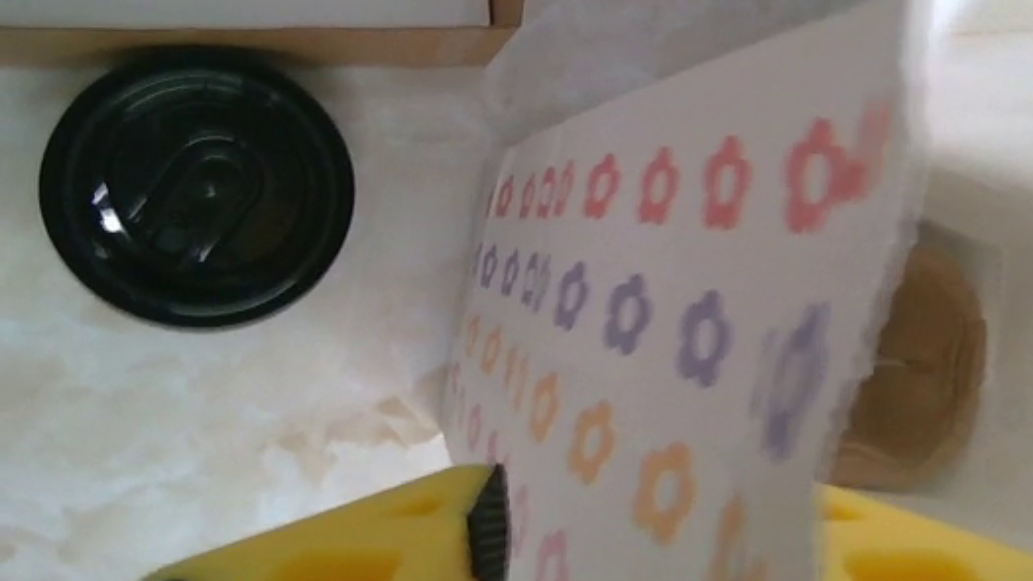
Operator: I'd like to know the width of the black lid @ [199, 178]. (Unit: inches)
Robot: 3.5 in
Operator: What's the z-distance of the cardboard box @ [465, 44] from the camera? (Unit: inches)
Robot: 10.8 in
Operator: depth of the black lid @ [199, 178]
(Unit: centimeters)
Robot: 25.6 cm
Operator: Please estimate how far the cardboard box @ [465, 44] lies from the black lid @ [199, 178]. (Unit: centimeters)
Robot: 10.0 cm
